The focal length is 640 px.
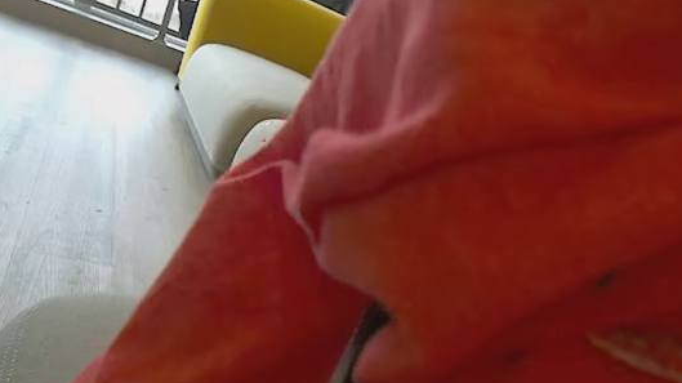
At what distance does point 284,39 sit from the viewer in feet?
9.383

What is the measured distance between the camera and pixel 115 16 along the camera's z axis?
3.583 m

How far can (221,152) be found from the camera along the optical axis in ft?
6.315

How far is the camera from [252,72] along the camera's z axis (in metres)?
2.158

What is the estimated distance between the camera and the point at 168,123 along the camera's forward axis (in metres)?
2.564

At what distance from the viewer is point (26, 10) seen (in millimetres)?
3388

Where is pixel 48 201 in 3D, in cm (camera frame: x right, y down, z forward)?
(-67.4, 2.6, 159.1)

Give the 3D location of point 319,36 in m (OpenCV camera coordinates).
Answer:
(-0.087, -0.665, 2.798)

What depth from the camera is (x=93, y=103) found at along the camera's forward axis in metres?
2.445

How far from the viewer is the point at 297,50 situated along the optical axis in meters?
2.861

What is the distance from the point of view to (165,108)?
2733 mm

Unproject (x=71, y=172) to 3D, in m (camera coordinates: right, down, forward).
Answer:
(-0.703, -0.049, 1.799)
